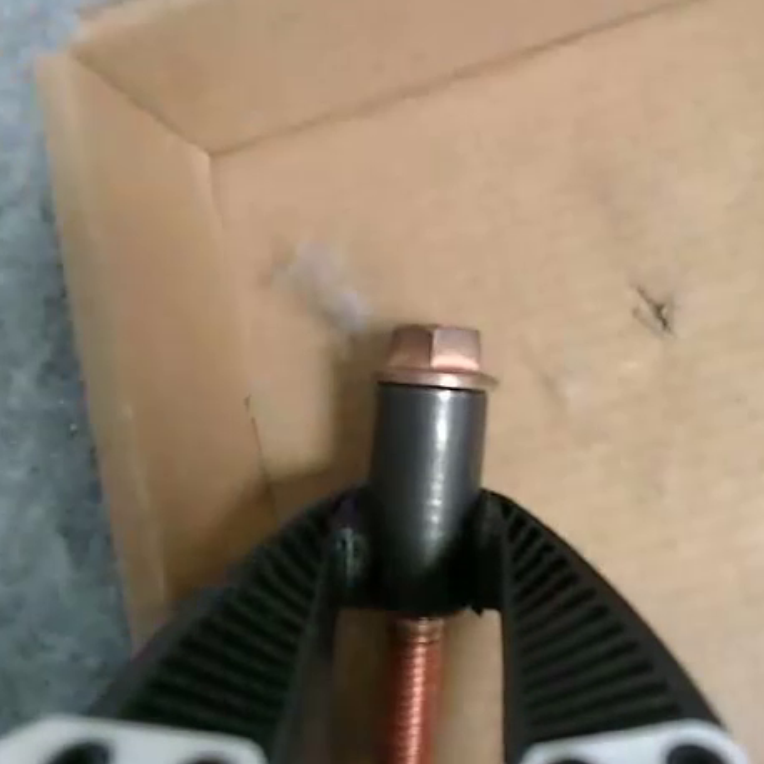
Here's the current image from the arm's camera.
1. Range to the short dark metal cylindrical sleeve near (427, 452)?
4 inches.
